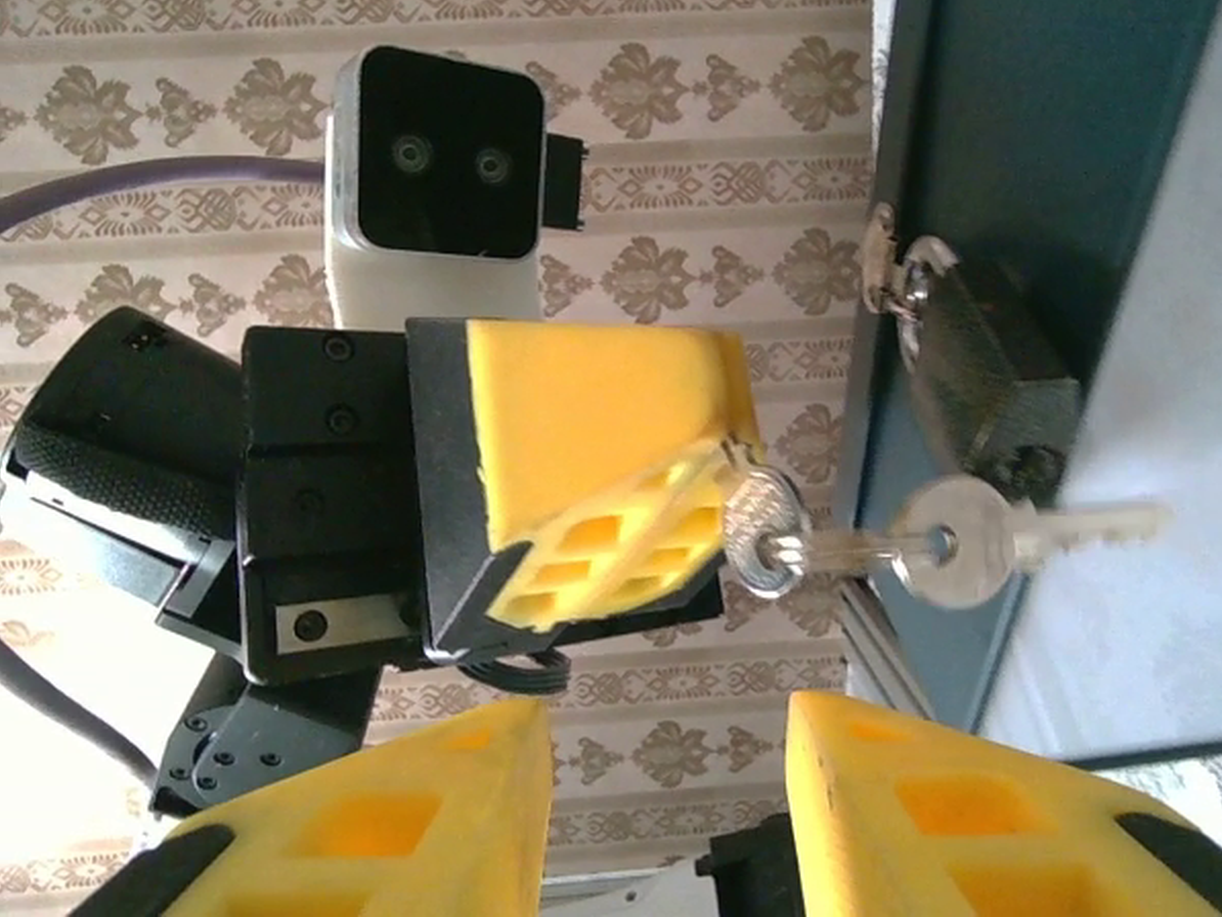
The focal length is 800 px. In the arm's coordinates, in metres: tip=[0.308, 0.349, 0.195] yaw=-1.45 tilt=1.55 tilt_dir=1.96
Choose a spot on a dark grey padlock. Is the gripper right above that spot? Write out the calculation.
Dark grey padlock: pixel (995, 396)
Spot straight below the gripper: (1139, 708)
Error right in the image ≈ -0.027 m
Error up in the image ≈ 0.025 m
Image right, in the arm's axes = (cos(yaw), sin(yaw)) = (cos(-1.45), sin(-1.45)) = (0.121, -0.993)
Image up, in the arm's axes = (-sin(yaw), cos(yaw)) = (0.993, 0.121)
Move = error right * image right + error up * image up = -0.027 * (0.121, -0.993) + 0.025 * (0.993, 0.121) = (0.022, 0.030) m
New position = tip + move = (0.308, 0.349) + (0.022, 0.030) = (0.330, 0.379) m
Length of the move = sqrt(0.022^2 + 0.030^2) = 0.037 m
Lined up (within 0.02 m)? 0.037 >= 0.02, so no
